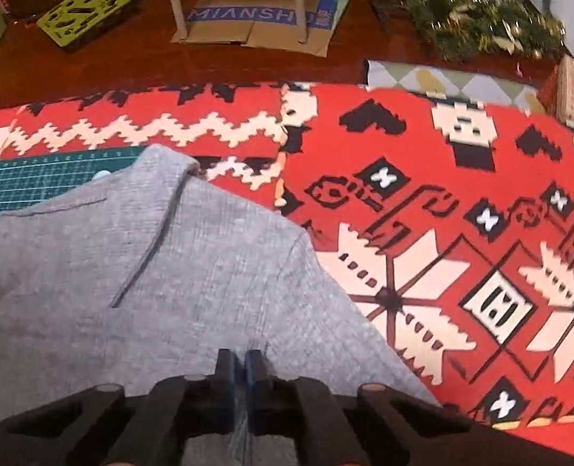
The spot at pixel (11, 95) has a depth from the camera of 1.023 meters.
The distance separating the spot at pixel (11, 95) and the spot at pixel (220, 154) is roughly 1.240 meters.
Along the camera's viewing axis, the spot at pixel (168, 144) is 0.241 meters out.
